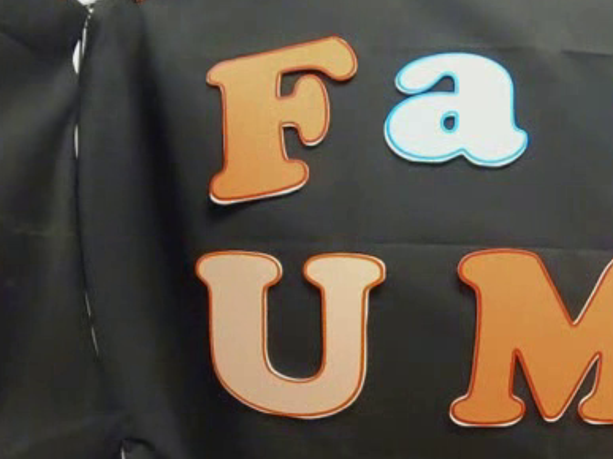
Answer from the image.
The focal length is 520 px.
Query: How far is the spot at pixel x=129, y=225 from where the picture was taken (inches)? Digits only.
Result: 38.3
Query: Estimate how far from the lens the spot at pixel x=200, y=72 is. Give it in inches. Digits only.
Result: 38.3
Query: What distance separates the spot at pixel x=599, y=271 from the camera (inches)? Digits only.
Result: 28.2
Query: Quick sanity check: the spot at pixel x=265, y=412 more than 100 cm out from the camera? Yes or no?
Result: No
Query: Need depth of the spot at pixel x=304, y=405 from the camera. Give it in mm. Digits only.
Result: 839
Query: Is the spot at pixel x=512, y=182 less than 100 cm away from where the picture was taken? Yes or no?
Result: Yes
